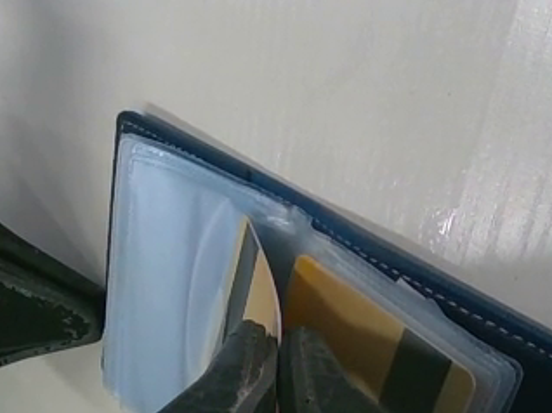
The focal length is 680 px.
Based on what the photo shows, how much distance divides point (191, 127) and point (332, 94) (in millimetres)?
55

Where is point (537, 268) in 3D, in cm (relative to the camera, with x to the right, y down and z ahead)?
(5.2, 1.2, 13.3)

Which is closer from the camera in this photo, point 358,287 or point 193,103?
point 358,287

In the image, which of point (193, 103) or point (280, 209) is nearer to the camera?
point (280, 209)

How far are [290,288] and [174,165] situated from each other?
5.7cm

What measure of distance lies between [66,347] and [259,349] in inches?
5.58

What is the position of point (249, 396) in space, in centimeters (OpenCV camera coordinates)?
(-0.4, 2.7, 9.5)

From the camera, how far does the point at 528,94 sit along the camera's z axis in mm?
131

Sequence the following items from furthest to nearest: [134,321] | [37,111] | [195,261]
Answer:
[37,111]
[134,321]
[195,261]

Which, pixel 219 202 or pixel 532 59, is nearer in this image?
pixel 532 59

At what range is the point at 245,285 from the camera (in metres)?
0.182

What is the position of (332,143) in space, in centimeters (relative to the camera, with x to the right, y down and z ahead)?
(1.4, -1.5, 16.8)

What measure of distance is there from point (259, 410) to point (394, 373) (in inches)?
2.52

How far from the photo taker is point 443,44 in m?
0.144

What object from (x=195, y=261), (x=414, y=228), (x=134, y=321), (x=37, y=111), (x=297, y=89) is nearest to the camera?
(x=414, y=228)

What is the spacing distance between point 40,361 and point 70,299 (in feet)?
0.271

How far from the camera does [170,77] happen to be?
210 millimetres

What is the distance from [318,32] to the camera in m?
0.167

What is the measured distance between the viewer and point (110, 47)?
232 mm

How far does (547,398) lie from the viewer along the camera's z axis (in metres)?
0.131

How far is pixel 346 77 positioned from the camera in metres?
0.163

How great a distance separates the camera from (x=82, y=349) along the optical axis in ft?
0.890

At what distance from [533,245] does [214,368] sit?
69 millimetres
